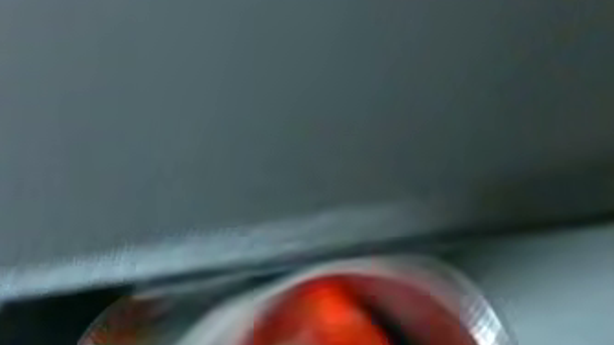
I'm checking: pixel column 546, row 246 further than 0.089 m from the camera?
Yes
